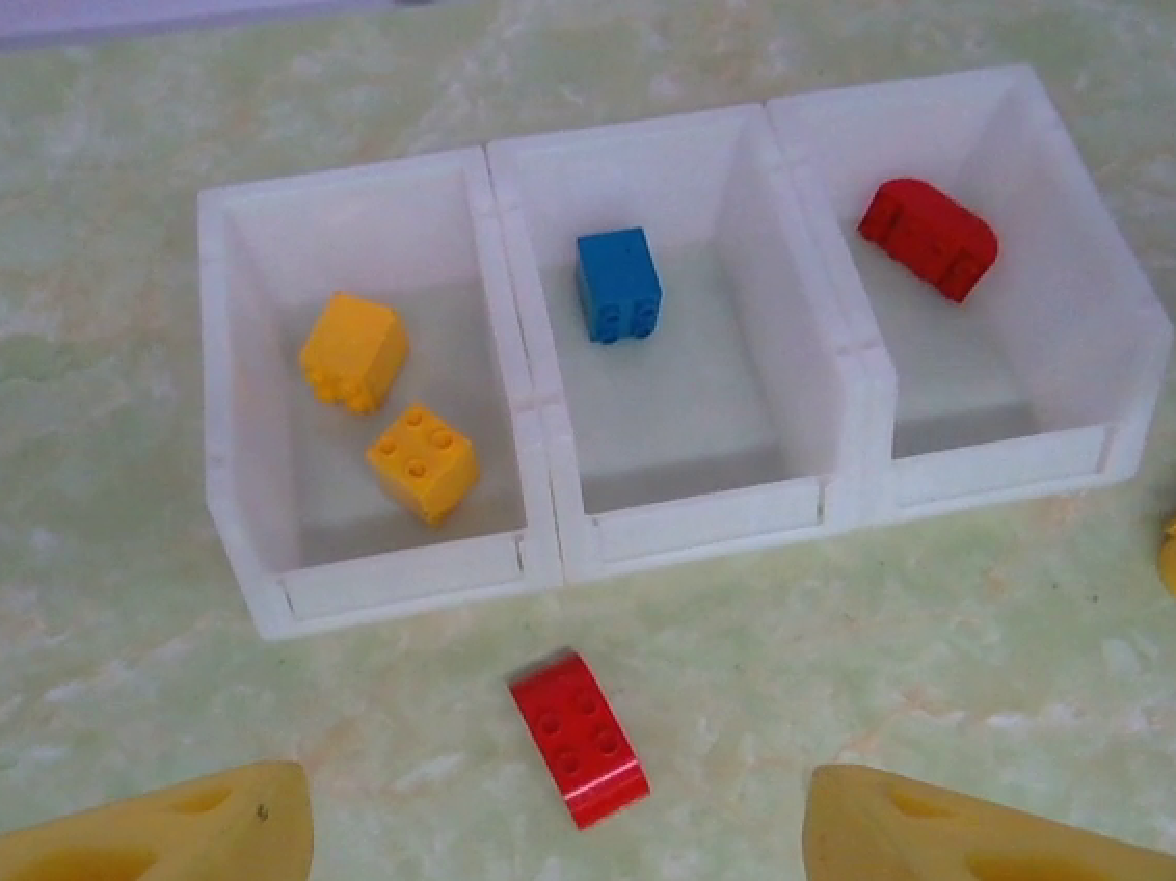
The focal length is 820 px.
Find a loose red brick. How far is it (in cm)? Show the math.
Position in the image: (580, 736)
Endpoints: (542, 663), (617, 811)
Size in pixels = √((617 − 542)² + (811 − 663)²) = 166 px
Actual size ≈ 6.4 cm
Depth = focal length × actual size / size in pixels = 820 × 6.4 / 166 = 31.6 cm
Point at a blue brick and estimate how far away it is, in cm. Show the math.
Position in the image: (618, 283)
Endpoints: (611, 232), (626, 339)
Size in pixels = √((626 − 611)² + (339 − 232)²) = 108 px
Actual size ≈ 4.9 cm
Depth = focal length × actual size / size in pixels = 820 × 4.9 / 108 = 37.2 cm
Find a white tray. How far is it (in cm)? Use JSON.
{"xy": [697, 528], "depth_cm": 32.1}
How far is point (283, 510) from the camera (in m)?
0.35
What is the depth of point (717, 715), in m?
0.33
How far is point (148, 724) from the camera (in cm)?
33.5
